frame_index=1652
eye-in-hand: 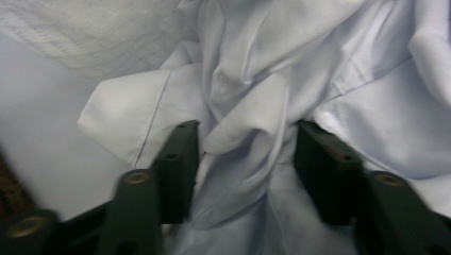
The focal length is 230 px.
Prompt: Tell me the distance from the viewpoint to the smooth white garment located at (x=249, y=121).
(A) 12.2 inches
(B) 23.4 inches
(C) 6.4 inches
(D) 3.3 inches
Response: (D)

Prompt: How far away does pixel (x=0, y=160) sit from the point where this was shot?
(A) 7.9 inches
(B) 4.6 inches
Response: (B)

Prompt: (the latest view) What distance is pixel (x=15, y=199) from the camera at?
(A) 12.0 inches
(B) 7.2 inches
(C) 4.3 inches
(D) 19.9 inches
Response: (C)

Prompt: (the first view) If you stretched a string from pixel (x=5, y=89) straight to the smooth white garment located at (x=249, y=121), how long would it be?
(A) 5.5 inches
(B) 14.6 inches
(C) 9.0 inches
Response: (A)

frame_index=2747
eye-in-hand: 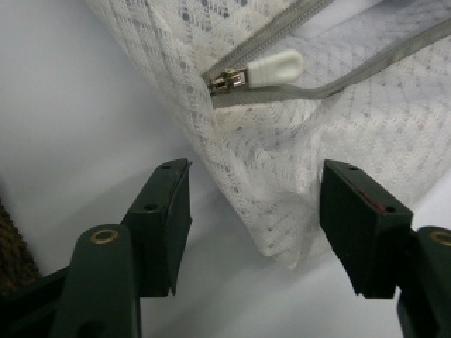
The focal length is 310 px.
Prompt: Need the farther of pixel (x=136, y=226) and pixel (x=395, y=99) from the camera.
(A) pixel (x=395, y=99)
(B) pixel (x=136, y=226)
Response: (A)

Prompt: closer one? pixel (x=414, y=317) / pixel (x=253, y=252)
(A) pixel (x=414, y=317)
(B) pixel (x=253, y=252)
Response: (A)

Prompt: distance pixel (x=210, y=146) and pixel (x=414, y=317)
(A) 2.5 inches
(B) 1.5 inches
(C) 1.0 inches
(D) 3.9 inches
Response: (A)

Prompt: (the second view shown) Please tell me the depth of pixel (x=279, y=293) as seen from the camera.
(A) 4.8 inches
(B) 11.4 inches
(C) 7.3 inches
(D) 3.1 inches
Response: (A)

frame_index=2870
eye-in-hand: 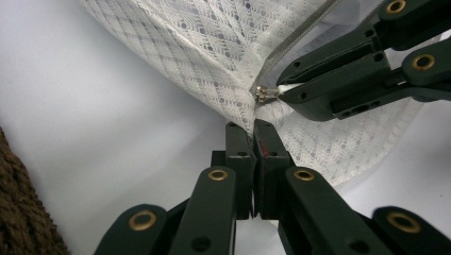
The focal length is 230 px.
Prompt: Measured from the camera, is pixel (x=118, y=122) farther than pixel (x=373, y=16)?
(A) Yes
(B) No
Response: (A)

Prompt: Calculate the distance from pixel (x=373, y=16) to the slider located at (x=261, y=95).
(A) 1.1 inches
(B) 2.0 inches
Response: (B)

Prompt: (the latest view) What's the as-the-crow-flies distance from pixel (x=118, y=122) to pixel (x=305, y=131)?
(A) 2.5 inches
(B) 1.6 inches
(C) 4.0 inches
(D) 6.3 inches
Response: (C)

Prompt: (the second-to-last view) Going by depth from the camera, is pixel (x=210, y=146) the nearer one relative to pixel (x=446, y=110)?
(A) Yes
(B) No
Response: (A)

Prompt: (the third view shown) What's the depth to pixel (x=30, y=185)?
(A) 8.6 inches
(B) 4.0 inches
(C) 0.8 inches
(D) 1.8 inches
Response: (B)

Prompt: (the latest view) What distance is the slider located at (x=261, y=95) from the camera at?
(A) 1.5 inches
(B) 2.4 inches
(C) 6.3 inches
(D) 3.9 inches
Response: (D)

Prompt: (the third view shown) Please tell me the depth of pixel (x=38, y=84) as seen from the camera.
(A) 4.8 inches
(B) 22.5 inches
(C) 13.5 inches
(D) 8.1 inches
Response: (A)

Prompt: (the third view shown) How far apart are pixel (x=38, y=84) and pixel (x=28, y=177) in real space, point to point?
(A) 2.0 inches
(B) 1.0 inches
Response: (A)

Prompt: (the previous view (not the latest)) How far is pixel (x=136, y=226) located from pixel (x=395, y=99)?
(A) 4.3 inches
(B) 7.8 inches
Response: (A)

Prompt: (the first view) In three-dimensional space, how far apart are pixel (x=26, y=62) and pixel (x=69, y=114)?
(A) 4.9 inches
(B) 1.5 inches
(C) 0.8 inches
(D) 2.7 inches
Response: (B)

